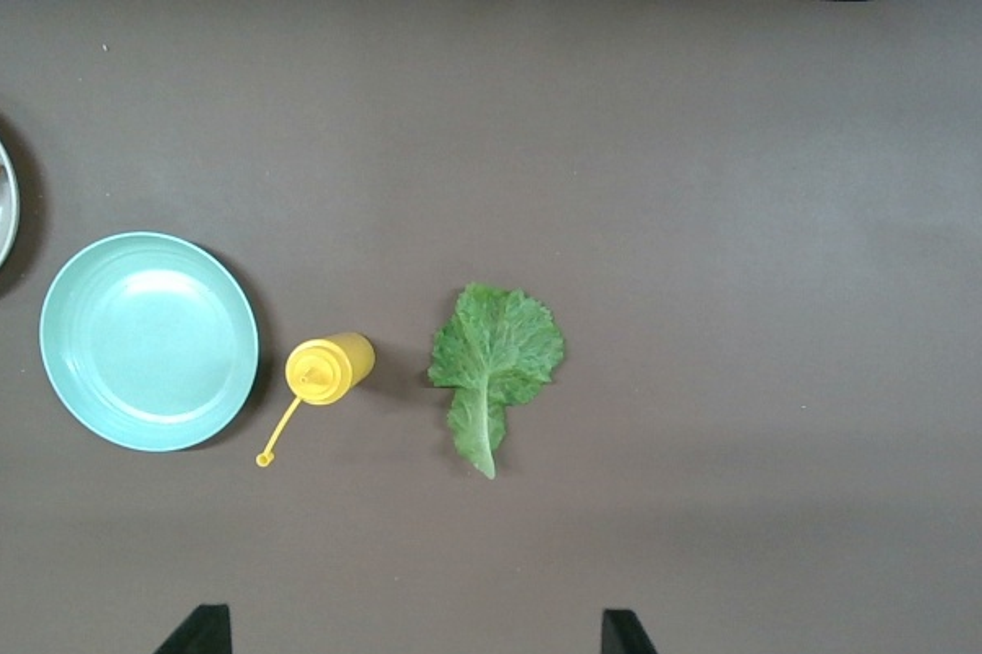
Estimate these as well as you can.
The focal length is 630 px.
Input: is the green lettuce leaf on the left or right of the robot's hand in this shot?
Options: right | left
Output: right
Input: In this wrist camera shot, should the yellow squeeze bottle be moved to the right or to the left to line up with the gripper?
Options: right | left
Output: right
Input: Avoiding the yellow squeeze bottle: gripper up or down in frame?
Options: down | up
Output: down
